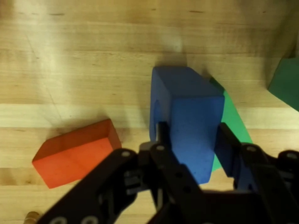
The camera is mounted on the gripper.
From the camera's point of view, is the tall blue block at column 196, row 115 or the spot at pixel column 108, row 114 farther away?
the spot at pixel column 108, row 114

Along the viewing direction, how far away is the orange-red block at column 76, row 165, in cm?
21.3 cm

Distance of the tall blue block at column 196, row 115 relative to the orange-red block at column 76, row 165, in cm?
12.7 cm

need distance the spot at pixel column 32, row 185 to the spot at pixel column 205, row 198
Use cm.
25.4 cm

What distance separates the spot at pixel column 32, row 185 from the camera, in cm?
27.1 cm

